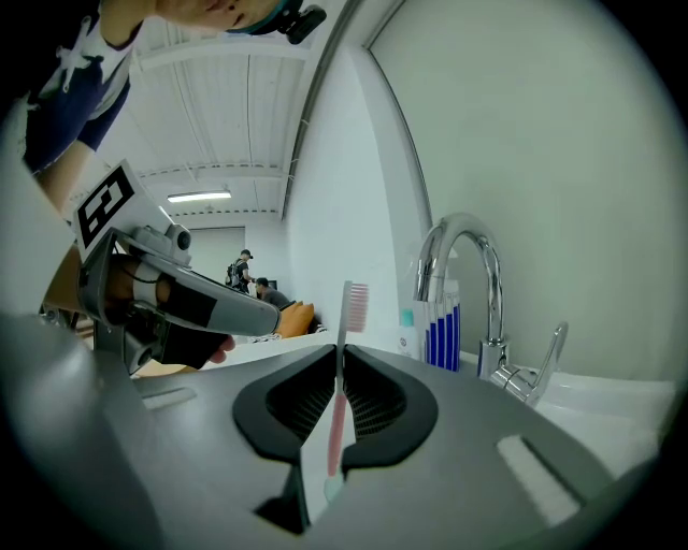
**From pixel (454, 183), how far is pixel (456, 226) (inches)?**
17

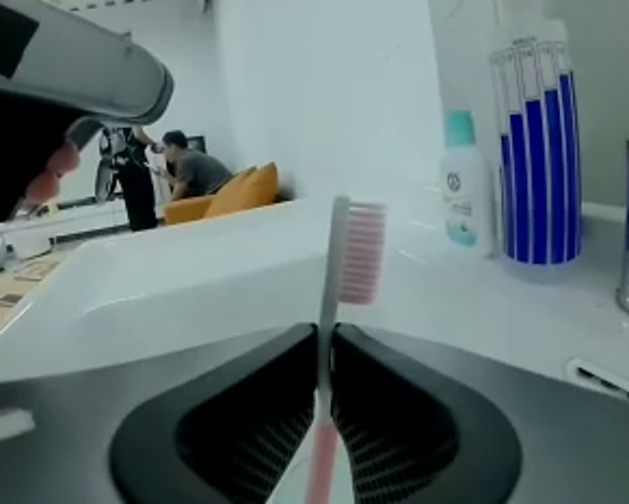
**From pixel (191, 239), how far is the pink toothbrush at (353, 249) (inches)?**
16

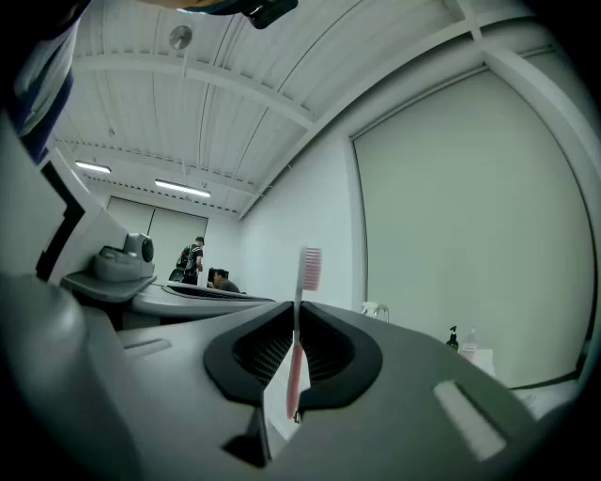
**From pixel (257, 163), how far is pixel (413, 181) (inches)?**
95

